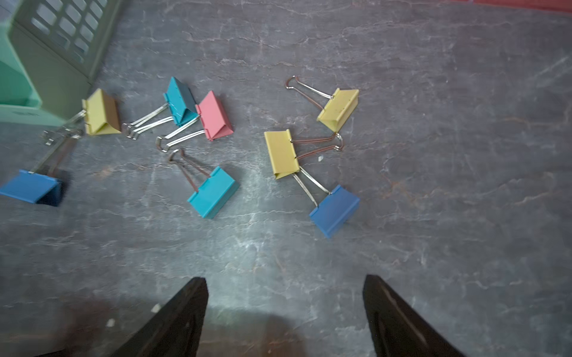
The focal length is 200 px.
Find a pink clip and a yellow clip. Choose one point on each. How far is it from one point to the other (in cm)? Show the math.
Pink clip: pixel (213, 117), depth ~ 25.3 cm
Yellow clip: pixel (102, 119), depth ~ 25.2 cm
Difference in the image plane ~ 14.0 cm
Depth difference = 25.3 - 25.2 = 0.1 cm
Total distance = sqrt(difference in the image plane**2 + depth difference**2) = sqrt(14.0**2 + 0.1**2) = 14.0 cm
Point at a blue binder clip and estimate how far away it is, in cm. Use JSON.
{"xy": [209, 197], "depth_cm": 22.4}
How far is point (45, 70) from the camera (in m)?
0.239
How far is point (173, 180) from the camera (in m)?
0.256
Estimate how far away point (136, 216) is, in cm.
24.6
